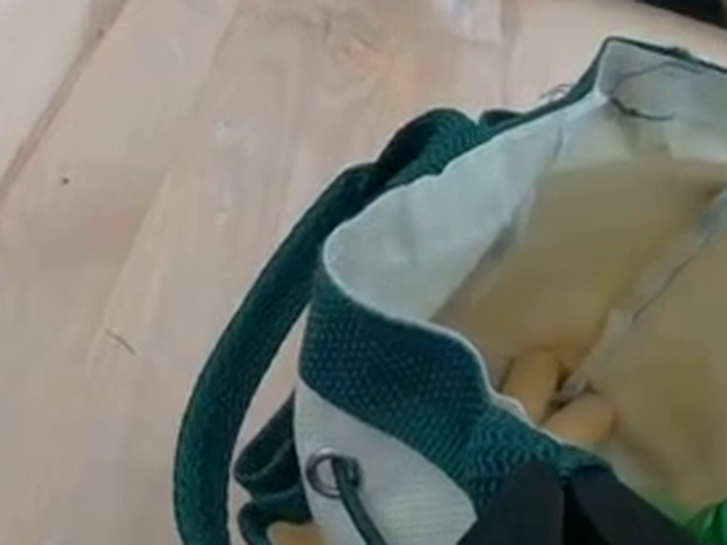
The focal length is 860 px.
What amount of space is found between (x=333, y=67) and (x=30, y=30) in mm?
131

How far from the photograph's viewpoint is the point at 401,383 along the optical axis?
0.131 m

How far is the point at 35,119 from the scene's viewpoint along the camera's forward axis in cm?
35.2

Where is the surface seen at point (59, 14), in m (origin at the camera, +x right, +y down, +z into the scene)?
(-0.131, -0.112, 0.405)

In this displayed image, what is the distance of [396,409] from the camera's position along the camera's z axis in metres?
0.131

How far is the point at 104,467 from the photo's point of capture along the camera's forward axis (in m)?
0.252

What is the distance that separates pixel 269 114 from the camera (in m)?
0.390

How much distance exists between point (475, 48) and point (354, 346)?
0.369m

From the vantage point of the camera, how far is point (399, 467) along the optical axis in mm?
130

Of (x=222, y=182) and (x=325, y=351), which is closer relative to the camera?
(x=325, y=351)

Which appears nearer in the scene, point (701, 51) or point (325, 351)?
point (325, 351)

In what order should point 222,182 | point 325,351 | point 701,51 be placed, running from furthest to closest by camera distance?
point 701,51 → point 222,182 → point 325,351

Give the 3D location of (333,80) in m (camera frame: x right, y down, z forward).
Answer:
(-0.013, -0.090, 0.421)

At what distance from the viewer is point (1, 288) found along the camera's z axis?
11.45 inches

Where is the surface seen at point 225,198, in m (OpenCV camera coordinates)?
(-0.052, -0.028, 0.344)

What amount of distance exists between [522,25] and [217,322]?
0.300 metres

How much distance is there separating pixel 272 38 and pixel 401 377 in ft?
1.091

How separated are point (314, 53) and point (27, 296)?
0.661ft

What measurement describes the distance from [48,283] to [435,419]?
0.671 feet

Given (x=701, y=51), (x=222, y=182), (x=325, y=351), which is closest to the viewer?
(x=325, y=351)

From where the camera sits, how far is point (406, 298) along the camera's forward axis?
0.153m

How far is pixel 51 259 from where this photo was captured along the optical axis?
0.303 metres
